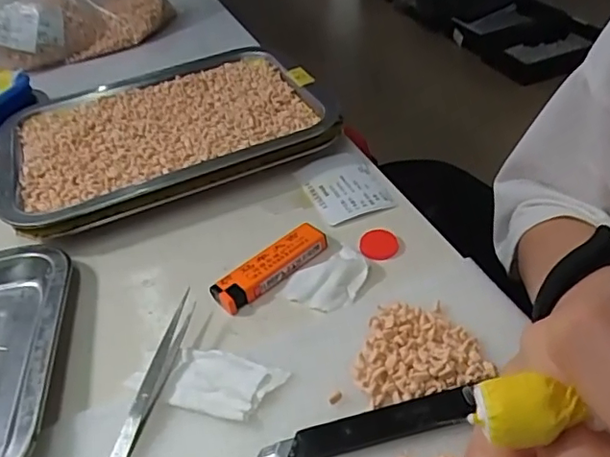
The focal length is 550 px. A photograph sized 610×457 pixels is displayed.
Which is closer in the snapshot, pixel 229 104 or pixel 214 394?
pixel 214 394

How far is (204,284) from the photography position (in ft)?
1.144

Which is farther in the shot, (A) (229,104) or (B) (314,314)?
(A) (229,104)

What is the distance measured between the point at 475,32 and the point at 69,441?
2.328 metres

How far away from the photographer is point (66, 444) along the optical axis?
27.2 centimetres

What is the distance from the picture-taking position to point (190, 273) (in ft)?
1.179

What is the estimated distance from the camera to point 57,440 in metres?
0.274

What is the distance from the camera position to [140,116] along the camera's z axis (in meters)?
0.468

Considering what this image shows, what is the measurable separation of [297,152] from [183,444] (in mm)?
228

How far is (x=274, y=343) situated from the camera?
1.013 feet

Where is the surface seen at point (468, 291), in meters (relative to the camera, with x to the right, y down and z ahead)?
(0.095, 0.037, 0.316)

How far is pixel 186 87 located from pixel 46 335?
26.9 centimetres

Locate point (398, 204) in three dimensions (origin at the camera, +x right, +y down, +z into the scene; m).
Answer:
(0.067, -0.017, 0.391)

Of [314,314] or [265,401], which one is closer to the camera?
[265,401]

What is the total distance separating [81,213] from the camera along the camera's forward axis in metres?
0.372

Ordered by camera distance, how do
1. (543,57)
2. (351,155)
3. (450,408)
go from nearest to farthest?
(450,408), (351,155), (543,57)

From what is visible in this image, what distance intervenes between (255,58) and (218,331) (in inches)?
12.24

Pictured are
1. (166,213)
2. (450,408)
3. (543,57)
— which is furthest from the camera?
(543,57)

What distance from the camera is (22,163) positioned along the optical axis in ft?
1.416

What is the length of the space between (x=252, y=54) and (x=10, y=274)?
0.301 m

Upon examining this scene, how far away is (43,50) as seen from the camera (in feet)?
1.997

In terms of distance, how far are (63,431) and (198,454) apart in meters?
0.073

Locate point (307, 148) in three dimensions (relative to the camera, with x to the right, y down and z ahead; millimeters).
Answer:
(2, -61, 417)
